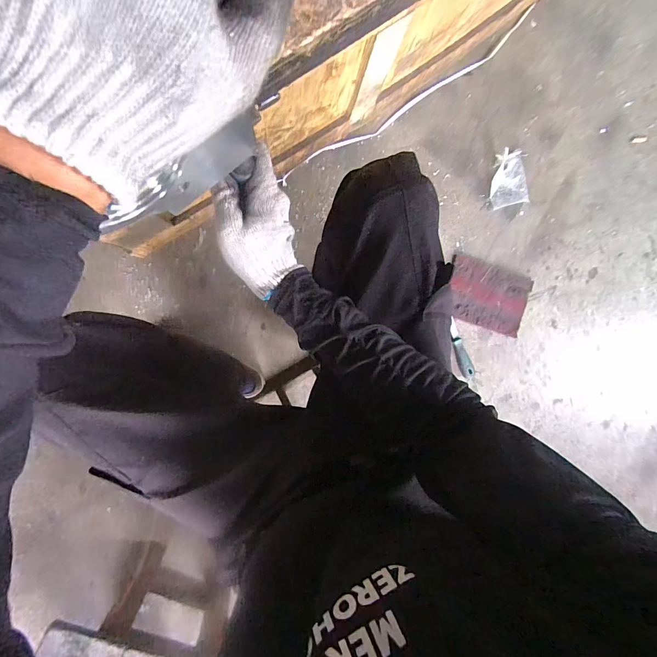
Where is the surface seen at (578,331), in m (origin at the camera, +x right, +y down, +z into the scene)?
(0.618, 0.007, 0.848)

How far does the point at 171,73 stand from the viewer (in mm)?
109

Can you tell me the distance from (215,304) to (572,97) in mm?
992

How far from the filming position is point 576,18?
2.674 ft

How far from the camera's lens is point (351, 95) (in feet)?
2.094

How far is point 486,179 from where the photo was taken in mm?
815

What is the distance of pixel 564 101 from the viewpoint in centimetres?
83.5

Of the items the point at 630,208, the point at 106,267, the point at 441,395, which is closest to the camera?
the point at 441,395

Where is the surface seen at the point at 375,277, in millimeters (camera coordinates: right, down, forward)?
(52, -56, 378)

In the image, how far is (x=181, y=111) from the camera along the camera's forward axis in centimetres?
12.0

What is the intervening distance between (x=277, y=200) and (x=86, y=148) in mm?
220

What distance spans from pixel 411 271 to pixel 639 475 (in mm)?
929

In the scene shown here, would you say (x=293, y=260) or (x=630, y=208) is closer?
(x=293, y=260)

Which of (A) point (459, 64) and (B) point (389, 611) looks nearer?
(B) point (389, 611)

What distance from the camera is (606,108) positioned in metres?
0.847

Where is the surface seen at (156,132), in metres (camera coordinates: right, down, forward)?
(-0.059, -0.068, 0.119)

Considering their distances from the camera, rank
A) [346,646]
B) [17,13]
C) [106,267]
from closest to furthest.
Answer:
[17,13]
[346,646]
[106,267]

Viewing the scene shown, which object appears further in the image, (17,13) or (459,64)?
(459,64)

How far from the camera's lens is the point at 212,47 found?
115 mm

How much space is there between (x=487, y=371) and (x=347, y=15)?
2.509 feet

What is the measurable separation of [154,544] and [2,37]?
3.198 ft

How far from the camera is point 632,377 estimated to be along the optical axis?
836mm

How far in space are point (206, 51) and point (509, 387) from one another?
3.006 feet
